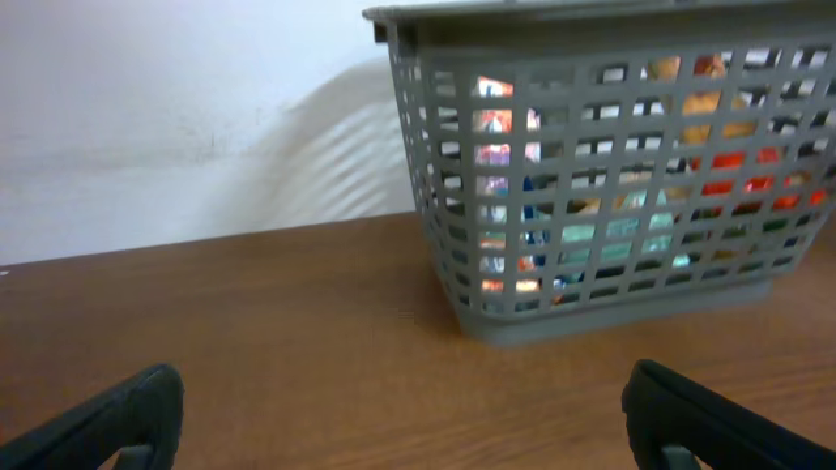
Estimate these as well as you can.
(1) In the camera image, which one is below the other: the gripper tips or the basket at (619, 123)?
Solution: In the camera image, the gripper tips are below the basket at (619, 123).
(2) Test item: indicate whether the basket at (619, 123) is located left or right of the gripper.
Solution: Right, that's it.
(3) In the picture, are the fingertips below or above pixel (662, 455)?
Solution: In the picture, the fingertips are above pixel (662, 455).
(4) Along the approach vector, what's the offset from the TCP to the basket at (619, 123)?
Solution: 207 mm forward.
